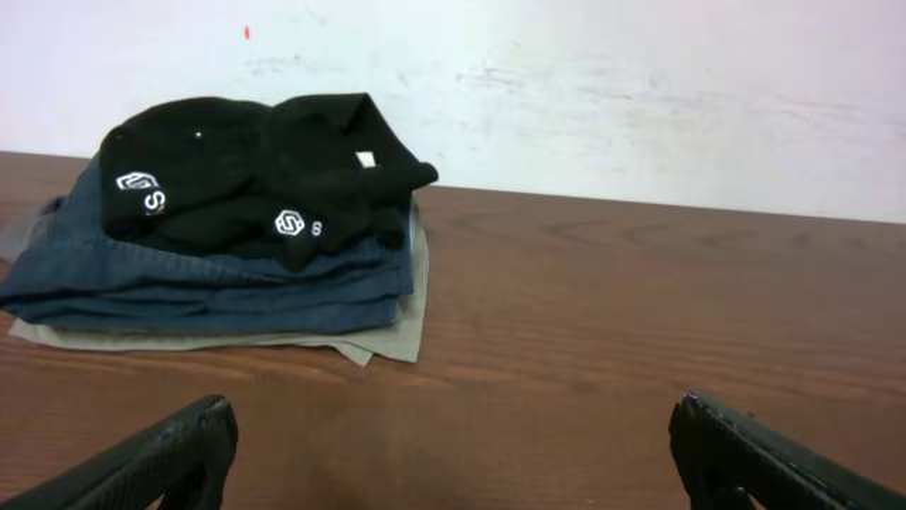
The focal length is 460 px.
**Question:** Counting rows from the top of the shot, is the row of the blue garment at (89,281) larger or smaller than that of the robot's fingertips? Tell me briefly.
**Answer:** The row number is smaller for the blue garment at (89,281).

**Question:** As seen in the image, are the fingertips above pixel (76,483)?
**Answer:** Yes.

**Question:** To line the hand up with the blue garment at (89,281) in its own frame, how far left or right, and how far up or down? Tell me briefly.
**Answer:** Shift 227 mm left and 66 mm down.

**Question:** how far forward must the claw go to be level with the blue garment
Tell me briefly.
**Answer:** 175 mm ahead.

